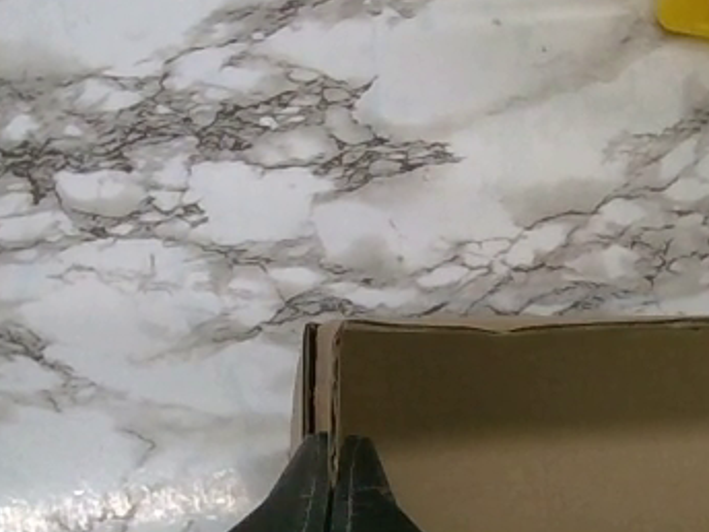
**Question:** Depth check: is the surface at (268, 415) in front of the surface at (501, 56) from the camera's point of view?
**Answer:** yes

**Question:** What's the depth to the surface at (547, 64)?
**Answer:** Maybe 41.8 centimeters.

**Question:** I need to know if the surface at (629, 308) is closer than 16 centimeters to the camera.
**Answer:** no

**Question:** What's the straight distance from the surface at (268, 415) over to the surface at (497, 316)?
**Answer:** I'd say 11.2 centimeters.

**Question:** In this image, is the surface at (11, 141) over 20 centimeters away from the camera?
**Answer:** yes

